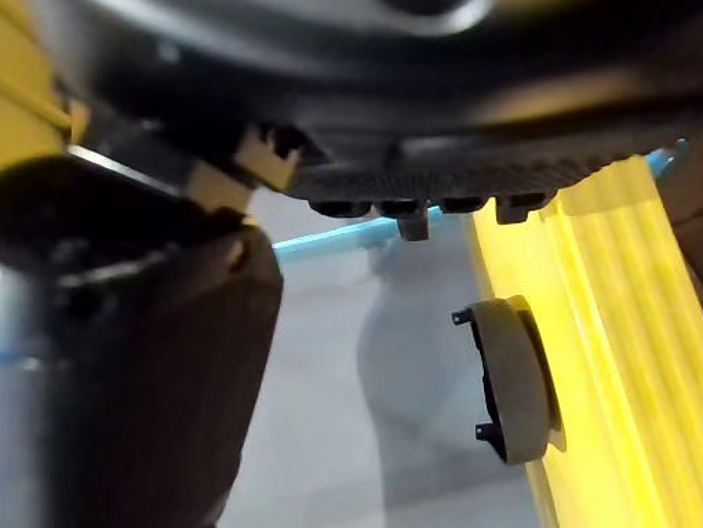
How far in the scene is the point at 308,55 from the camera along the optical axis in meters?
0.049

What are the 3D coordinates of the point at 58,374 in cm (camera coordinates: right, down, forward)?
(-3.4, 1.3, 5.1)

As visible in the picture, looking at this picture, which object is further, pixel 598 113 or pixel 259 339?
pixel 259 339

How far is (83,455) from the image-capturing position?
56 millimetres

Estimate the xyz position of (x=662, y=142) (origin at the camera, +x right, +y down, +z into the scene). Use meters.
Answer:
(0.046, -0.018, 0.058)

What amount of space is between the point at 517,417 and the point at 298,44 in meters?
0.250

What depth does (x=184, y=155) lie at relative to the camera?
0.060 m

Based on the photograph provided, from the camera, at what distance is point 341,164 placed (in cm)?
7.2

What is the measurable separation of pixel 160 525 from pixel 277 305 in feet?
0.131

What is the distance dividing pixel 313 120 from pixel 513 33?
26 millimetres

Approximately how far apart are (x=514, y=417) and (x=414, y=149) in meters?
0.228

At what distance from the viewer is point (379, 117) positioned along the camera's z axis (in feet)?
0.185

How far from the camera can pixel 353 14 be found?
4.7 centimetres

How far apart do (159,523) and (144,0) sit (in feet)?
0.236

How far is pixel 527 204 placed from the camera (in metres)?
0.104

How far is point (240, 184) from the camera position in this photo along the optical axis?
0.219ft

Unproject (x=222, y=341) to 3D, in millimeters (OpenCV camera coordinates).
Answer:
(-20, 12, 67)

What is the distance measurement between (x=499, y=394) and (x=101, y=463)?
231 mm

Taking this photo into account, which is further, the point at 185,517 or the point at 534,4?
the point at 185,517

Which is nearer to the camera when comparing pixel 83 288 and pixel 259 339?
pixel 83 288

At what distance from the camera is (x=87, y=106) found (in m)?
0.059
